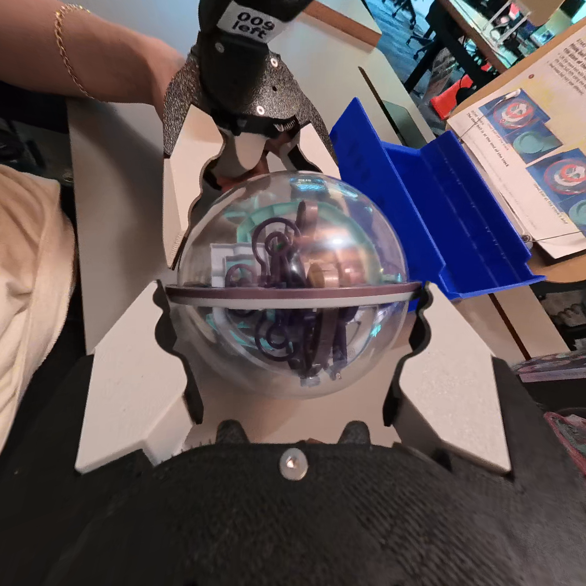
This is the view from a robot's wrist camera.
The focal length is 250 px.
Question: Compare the depth of point (393, 26) and point (425, 267). Which is farther?
Answer: Point (393, 26)

Question: Camera-to-point (439, 119) range?
Answer: 296.2 cm

Question: From the camera, how far is point (147, 19)?
Answer: 35.9 cm

Question: Depth reading at point (486, 9)?
Answer: 304.3 cm

Question: How far into the scene is point (440, 382), counting from the camera?
Answer: 7.1 cm

Question: Depth estimate for point (189, 206), please.
Answer: 15.3 cm

